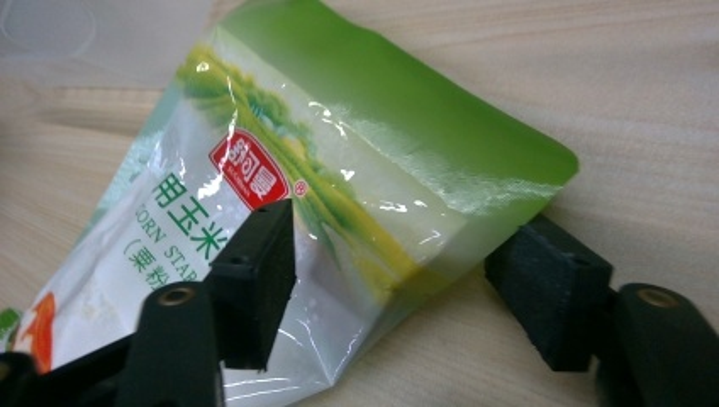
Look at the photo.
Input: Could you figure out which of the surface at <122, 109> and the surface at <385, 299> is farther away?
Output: the surface at <122, 109>
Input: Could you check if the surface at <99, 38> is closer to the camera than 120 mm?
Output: no
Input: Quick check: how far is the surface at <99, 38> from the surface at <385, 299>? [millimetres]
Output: 313 mm
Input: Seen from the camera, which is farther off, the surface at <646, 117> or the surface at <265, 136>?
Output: the surface at <265, 136>
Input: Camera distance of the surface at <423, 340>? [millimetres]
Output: 116 mm
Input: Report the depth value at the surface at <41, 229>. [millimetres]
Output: 268 mm
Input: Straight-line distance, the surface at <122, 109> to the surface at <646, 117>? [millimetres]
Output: 284 mm
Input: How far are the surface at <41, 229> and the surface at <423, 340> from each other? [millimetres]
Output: 295 mm
